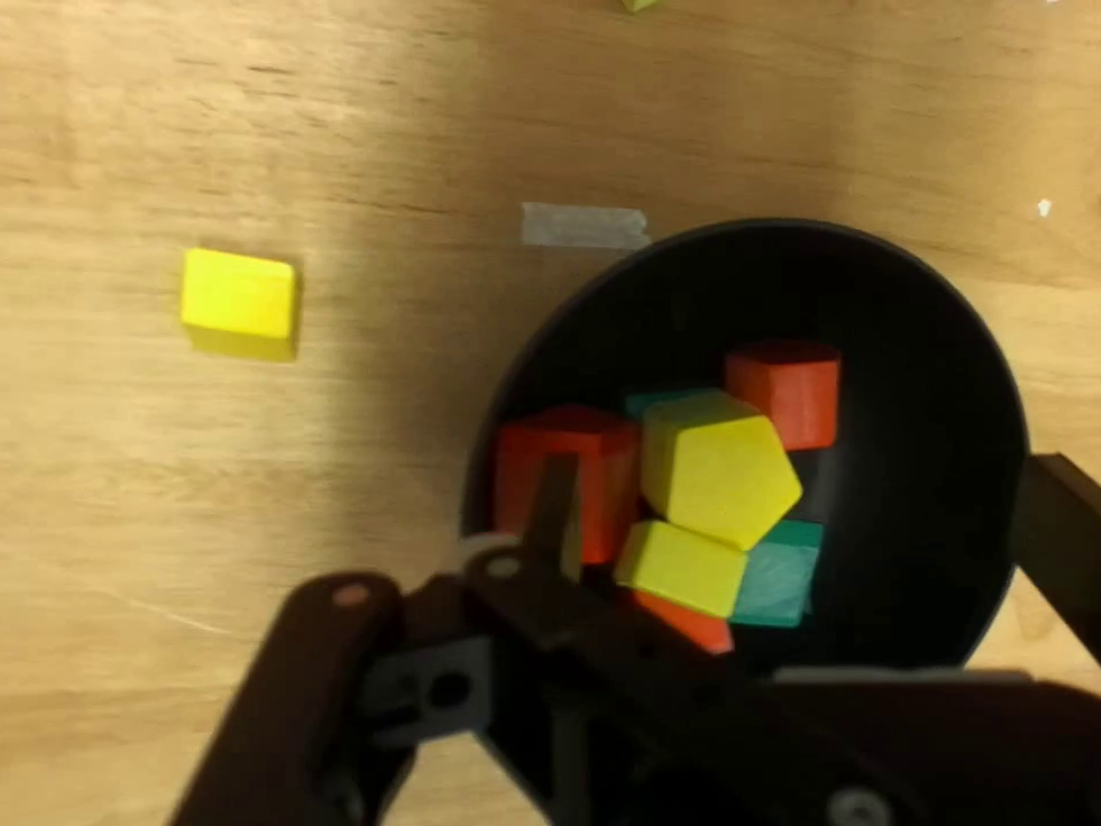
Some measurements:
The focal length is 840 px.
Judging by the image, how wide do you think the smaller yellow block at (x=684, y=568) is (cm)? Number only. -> 1.9
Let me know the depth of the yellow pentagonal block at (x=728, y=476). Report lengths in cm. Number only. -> 22.4
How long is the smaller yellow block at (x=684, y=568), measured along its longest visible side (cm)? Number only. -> 3.3
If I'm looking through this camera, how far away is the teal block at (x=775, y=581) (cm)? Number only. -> 24.6
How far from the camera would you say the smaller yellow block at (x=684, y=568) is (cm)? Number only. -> 22.1
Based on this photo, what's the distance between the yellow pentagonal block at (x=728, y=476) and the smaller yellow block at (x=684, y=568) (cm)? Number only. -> 2.7
